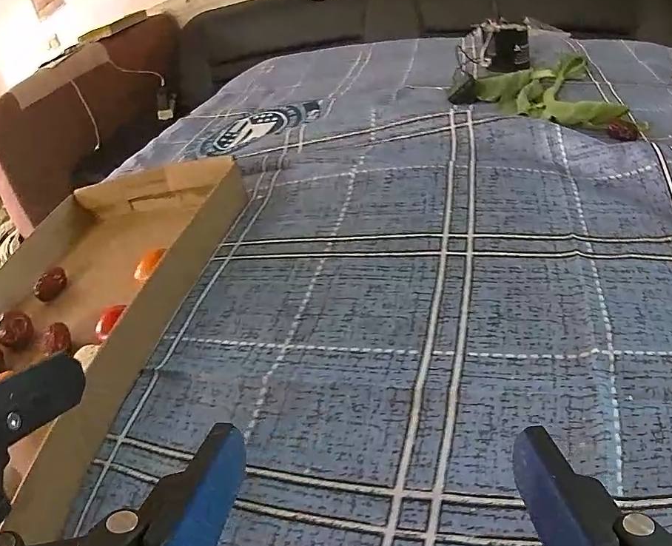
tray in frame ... Yes.
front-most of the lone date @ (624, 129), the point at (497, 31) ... The lone date @ (624, 129).
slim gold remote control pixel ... Can't see any slim gold remote control.
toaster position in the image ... Toaster not visible.
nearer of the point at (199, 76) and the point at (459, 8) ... The point at (459, 8).
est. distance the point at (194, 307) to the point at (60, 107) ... 1.496 meters.
